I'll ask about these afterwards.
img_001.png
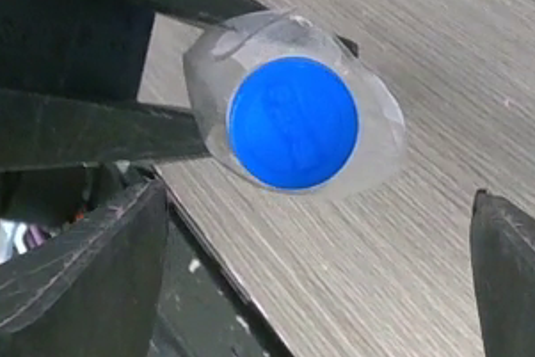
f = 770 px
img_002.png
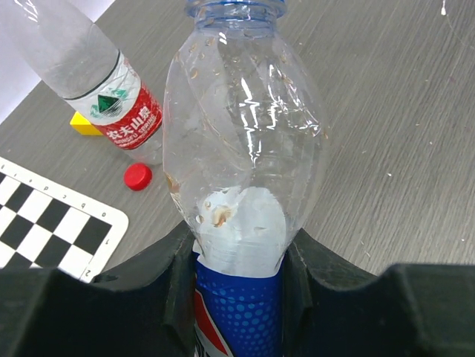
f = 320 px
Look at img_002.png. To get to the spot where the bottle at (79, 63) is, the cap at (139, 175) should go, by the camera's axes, 1.2 centimeters left, 8.8 centimeters up and 10.9 centimeters back.
